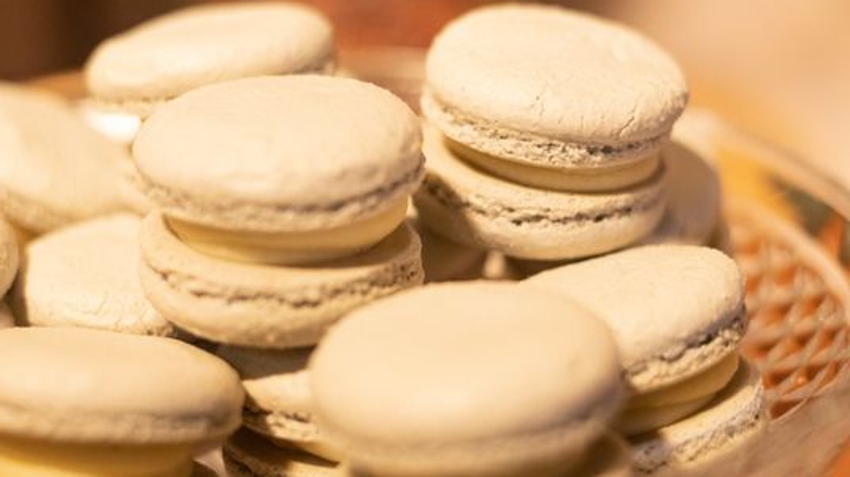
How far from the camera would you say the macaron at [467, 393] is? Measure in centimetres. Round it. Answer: 29 centimetres from the camera.
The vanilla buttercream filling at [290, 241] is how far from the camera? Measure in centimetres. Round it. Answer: It's about 32 centimetres away.
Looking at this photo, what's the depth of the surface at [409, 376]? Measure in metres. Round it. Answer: 0.29 metres from the camera.
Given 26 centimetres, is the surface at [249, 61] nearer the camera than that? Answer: no
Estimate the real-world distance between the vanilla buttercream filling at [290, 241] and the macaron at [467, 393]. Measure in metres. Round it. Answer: About 0.05 metres, straight-line.
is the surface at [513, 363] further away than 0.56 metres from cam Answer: no
